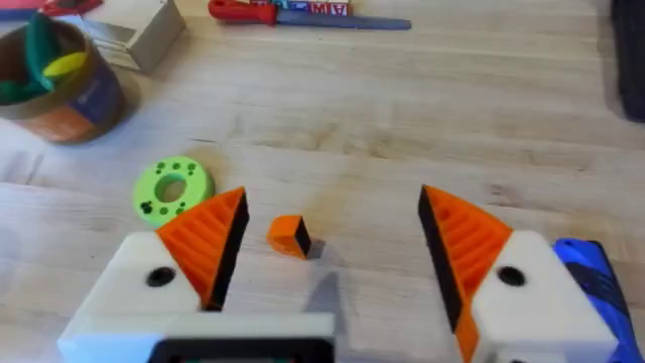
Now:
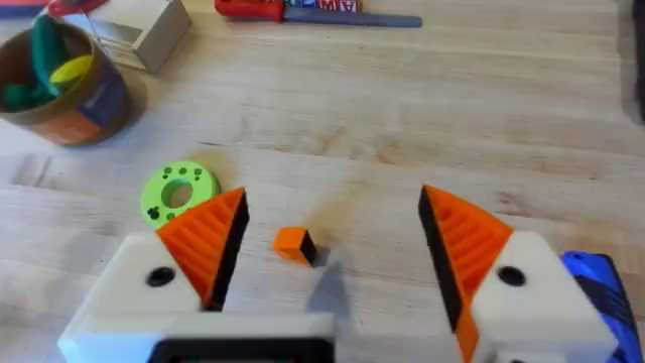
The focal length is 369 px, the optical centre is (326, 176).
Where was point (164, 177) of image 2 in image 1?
[157, 173]
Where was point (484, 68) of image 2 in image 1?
[472, 67]
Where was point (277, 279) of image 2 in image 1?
[271, 272]
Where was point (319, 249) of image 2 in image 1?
[314, 242]
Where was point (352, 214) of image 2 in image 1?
[346, 207]
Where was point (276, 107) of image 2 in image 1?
[270, 105]
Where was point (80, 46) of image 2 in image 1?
[73, 44]
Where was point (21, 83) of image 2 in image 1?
[12, 78]
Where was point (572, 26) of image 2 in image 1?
[555, 28]
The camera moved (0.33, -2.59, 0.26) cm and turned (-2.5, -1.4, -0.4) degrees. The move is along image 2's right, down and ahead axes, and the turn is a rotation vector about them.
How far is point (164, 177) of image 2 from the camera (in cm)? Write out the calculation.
In image 1: (157, 173)
Lens distortion: small
Without the rotation = (157, 173) rotated by (2.5, 1.4, 0.4) degrees = (168, 156)
Shift in y = 156 - 177 = -21 px
Pixels from centre = 156 - 176 = -20 px
Depth = (focal length * move down - pixels from centre * move ahead) / shift = (369 * (-2.59) - (-20) * 0.26) / (-21) = (-955.71 - (-5.2)) / (-21) = -950.51 / (-21) = 45.3 cm
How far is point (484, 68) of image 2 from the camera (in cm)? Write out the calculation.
In image 1: (472, 67)
Lens distortion: small
Without the rotation = (472, 67) rotated by (2.5, 1.4, 0.4) degrees = (486, 49)
Shift in y = 49 - 68 = -19 px
Pixels from centre = 49 - 176 = -127 px
Depth = (focal length * move down - pixels from centre * move ahead) / shift = (369 * (-2.59) - (-127) * 0.26) / (-19) = (-955.71 - (-33.02)) / (-19) = -922.69 / (-19) = 48.6 cm
